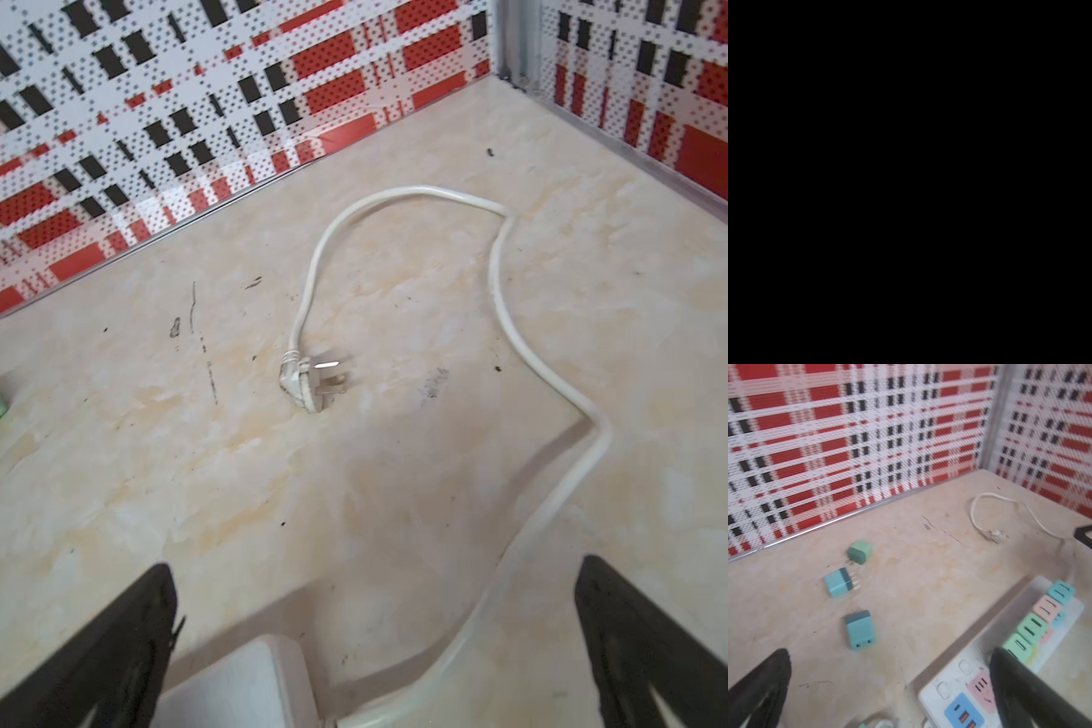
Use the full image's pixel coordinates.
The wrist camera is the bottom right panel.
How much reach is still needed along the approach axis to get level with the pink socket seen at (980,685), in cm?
Counting only the direction the gripper points, the pink socket seen at (980,685) is ahead of the jaw tips by 9.5 cm.

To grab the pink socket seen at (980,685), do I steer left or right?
From the hand's current position, the pink socket seen at (980,685) is to the right.

